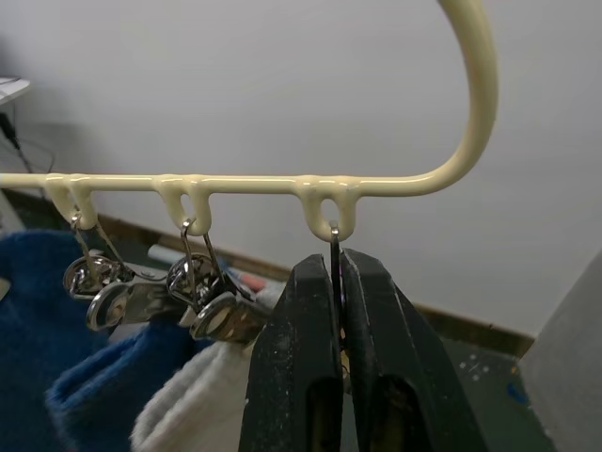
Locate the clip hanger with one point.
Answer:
[310,183]

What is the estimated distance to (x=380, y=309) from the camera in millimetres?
72

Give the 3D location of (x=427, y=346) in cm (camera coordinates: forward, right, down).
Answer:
(6.5, 2.3, 2.2)

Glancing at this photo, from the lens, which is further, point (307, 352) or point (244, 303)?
point (244, 303)

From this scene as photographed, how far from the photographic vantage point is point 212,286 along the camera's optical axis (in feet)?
0.373

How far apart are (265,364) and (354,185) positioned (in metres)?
0.050

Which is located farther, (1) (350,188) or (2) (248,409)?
(1) (350,188)

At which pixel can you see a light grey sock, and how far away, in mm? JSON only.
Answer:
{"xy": [192, 409], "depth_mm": 110}

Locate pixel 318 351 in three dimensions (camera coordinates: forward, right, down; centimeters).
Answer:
(6.3, 0.3, 2.2)

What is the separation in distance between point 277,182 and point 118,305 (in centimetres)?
6.3

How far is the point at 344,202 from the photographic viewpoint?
0.096 metres

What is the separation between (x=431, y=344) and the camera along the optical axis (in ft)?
0.216

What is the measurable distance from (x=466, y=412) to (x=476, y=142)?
5.3 cm

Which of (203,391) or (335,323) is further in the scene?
(203,391)

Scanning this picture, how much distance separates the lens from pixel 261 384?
61 millimetres

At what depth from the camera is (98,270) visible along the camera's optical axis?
0.134 metres

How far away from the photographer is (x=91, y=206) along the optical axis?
12.1cm

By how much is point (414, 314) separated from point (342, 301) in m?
0.022

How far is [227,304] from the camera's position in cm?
10.8

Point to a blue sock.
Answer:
(55,319)
